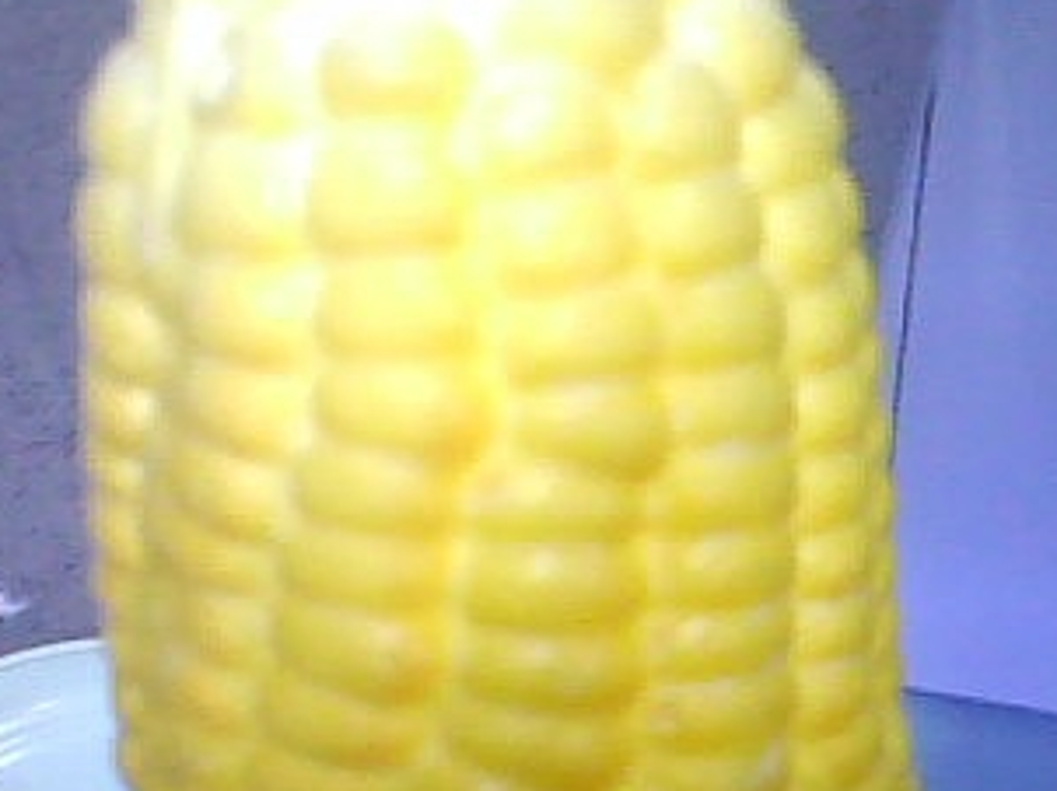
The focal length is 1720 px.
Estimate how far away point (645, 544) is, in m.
0.082
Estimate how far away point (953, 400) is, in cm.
96.5
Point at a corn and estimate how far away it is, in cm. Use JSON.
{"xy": [488, 421], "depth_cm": 7.9}
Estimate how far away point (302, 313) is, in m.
0.079
